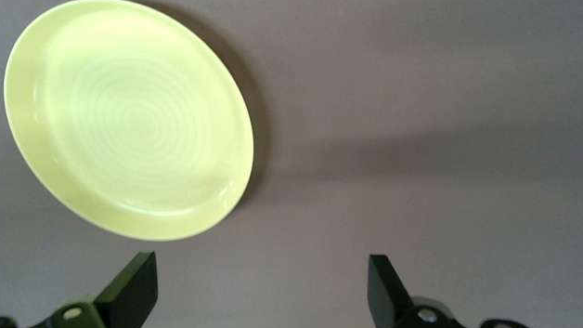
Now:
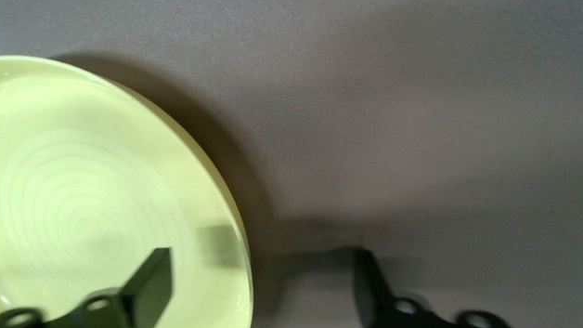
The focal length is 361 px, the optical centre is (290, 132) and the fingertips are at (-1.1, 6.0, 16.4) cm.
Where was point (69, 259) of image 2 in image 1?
[118, 140]
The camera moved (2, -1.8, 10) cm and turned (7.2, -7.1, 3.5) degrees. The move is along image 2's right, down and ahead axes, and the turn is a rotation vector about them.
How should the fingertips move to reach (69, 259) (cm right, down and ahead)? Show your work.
Same point in image 1: (118, 140)
Lens distortion: small
Corrected for the turn = (118, 140) rotated by (-7.2, 7.1, -3.5) degrees = (171, 193)
Shift in x = 171 - 69 = 102 px
Pixels from centre = 171 - 290 = -119 px
Depth = (focal length × move right - pixels from centre × move ahead) / shift = (361 × 2 - (-119) × 10) / 102 = (722 - (-1190)) / 102 = 1912 / 102 = 18.7 cm
Right of the camera ≈ -11.6 cm
Down from the camera ≈ 6.7 cm
From the fingertips = (right, down, depth) - fingertips = (-11.6, 6.7, 18.7) - (-1.1, 6.0, 16.4) = (-10.5, 0.7, 2.3) cm
Between the fingers? no
